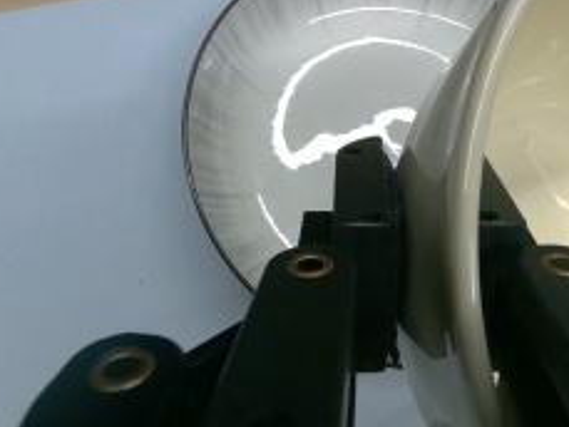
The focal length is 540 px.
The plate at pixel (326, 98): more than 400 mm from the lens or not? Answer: No.
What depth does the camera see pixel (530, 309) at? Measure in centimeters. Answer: Looks like 6.4 cm.
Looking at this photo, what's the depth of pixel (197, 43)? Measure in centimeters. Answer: It's about 24.4 cm away.
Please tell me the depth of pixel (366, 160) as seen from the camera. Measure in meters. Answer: I'd estimate 0.098 m.
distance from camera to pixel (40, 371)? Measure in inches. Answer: The depth is 7.8 in.
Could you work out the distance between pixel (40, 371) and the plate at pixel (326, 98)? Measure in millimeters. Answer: I get 150 mm.
